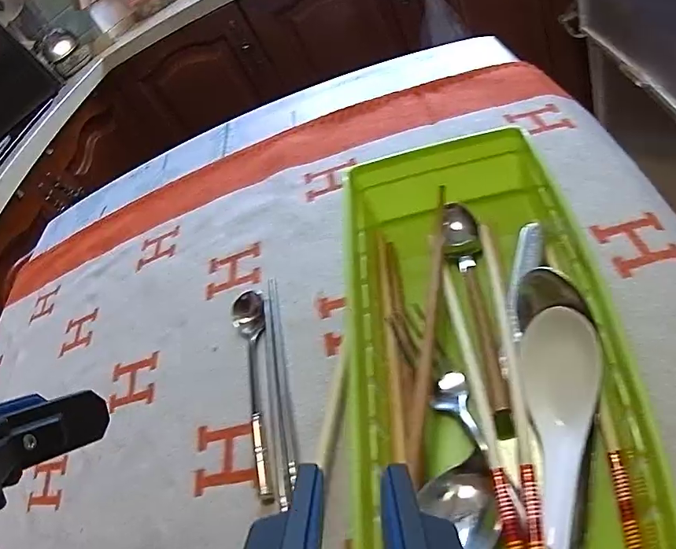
Input: Is distance camera to the fork near [404, 331] smaller than 10 centimeters?
Output: No.
Input: How far off is the fork near [404, 331] from the spot at pixel [188, 323]?
Output: 17.2 centimeters.
Input: Am I right that the spot at pixel [629, 315] is closer to the camera than the spot at pixel [275, 145], or not?
Output: Yes.
Input: Which is farther out, the spot at pixel [511, 434] or the spot at pixel [437, 75]?
Output: The spot at pixel [437, 75].
Input: does the spot at pixel [188, 323] exceed 20 centimeters in distance from the camera
Output: Yes.
Input: Tell me the distance between the camera and the spot at pixel [52, 23].
Output: 102.9 centimeters.
Input: What's the distance from my viewpoint to the spot at pixel [215, 328]?
Output: 32.7 centimeters.
Input: Could you work out the distance between the spot at pixel [629, 315] and the spot at pixel [437, 75]?
Output: 33.9 centimeters.
